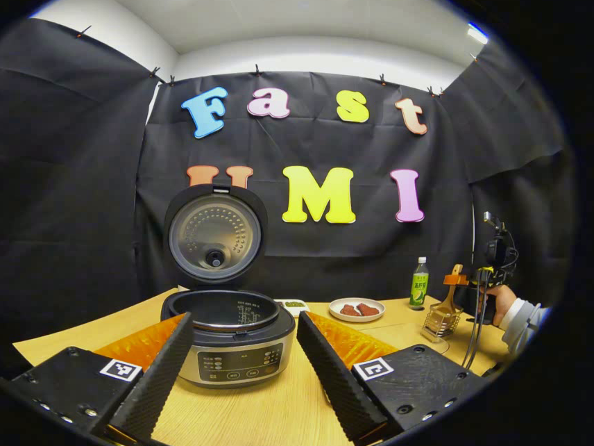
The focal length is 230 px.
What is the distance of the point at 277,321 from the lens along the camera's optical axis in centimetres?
32.2

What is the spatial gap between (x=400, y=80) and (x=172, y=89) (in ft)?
5.163

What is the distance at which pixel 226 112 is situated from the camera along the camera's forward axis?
1.017 m

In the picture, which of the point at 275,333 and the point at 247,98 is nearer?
the point at 275,333

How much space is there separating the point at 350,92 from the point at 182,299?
1.393 metres

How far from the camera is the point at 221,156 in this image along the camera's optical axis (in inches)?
39.84

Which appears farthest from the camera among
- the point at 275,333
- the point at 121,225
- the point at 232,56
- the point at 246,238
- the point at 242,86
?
the point at 232,56

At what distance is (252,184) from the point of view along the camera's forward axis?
1.031 metres

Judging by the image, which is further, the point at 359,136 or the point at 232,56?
the point at 232,56

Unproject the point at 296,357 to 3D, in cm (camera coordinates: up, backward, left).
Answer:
(-33.3, -40.4, -1.6)

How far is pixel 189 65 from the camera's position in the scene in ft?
4.792

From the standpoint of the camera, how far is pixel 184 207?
15.40 inches

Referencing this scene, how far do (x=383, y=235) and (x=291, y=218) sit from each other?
18.45 inches

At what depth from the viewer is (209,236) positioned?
44.1 centimetres

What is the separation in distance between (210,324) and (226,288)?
0.194 m

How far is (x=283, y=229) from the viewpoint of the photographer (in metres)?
1.030

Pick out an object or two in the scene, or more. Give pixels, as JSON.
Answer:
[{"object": "holder", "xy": [437, 320]}]

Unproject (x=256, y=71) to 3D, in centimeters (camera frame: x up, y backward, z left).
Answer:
(104.8, -103.8, 18.9)
